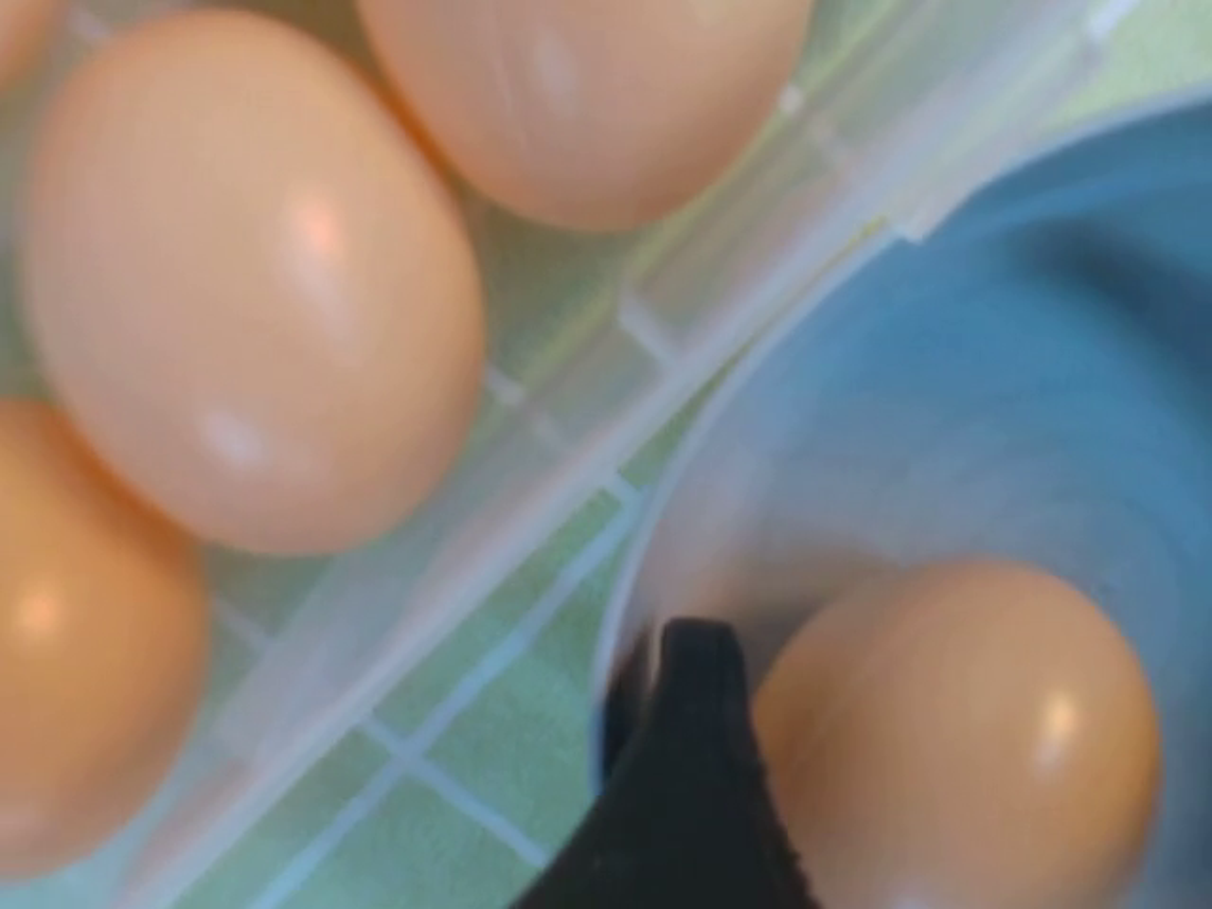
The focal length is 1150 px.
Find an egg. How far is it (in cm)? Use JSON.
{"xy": [250, 283], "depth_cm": 10.8}
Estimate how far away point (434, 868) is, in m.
0.174
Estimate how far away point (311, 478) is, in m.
0.116
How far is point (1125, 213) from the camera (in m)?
0.138
